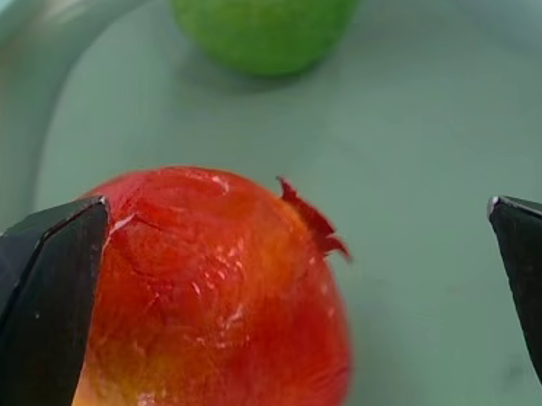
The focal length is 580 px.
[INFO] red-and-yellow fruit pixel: (207, 333)
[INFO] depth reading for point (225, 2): 0.161 m
